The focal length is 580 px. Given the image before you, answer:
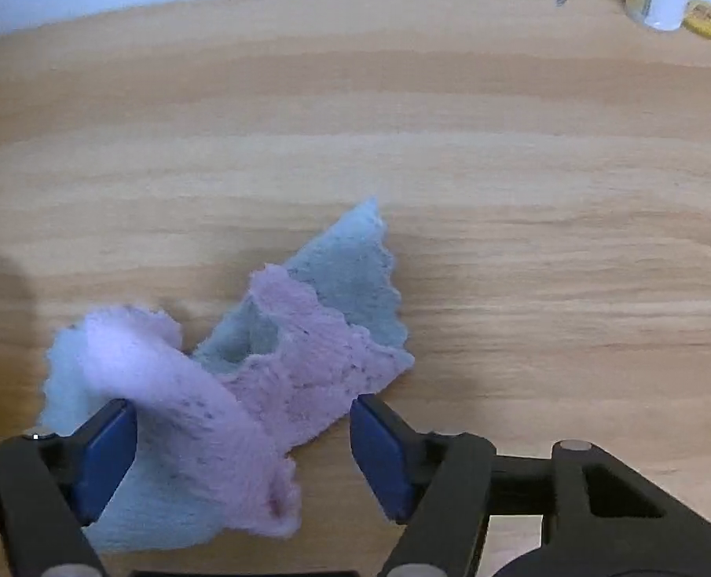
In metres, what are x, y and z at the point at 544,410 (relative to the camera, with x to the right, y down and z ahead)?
(0.069, 0.043, 0.199)

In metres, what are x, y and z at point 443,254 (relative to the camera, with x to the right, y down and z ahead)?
(0.036, -0.013, 0.233)

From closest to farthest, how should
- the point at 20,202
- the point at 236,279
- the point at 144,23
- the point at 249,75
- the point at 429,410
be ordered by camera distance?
the point at 429,410, the point at 236,279, the point at 20,202, the point at 249,75, the point at 144,23

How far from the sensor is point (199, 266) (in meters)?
0.24

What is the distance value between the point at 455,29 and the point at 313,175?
0.13 meters

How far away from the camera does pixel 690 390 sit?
198 mm

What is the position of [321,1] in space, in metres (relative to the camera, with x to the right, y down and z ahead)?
(-0.015, -0.174, 0.324)

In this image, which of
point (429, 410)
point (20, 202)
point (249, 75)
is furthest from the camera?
point (249, 75)

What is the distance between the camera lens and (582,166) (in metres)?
0.25

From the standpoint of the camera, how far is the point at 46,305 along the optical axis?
0.759 feet

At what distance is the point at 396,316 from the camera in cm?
21.4

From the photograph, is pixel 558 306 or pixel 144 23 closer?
pixel 558 306

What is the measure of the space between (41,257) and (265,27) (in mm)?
184

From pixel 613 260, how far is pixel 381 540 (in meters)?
0.14

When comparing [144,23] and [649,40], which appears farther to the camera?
[144,23]

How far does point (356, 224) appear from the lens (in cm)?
22.8

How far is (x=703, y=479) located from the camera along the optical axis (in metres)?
0.18

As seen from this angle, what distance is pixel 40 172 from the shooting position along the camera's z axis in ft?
0.89

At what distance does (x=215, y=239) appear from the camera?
24.3 centimetres

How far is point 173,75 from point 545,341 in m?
0.24

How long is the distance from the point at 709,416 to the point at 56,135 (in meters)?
0.34

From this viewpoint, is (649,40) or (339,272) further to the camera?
(649,40)

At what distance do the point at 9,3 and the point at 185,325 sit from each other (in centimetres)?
29.8
